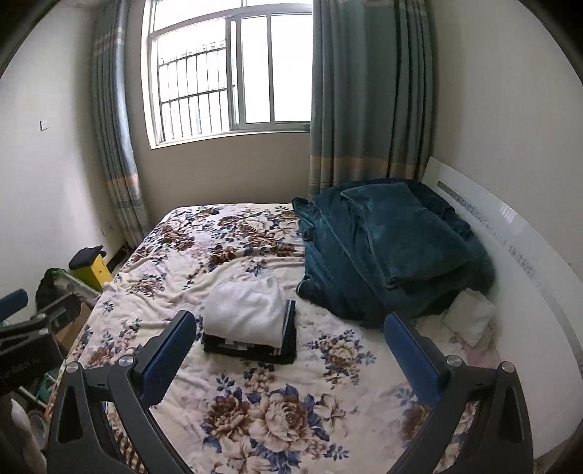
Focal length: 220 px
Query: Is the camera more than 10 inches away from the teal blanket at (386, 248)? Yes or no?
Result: Yes.
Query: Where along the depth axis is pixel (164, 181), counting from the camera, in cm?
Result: That's 161 centimeters.
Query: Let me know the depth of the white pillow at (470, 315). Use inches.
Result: Roughly 23 inches.
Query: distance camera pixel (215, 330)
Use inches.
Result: The depth is 24 inches.
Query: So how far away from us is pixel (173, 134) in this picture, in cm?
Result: Looks like 155 centimeters.
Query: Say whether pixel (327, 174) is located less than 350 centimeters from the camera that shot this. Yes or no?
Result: Yes.
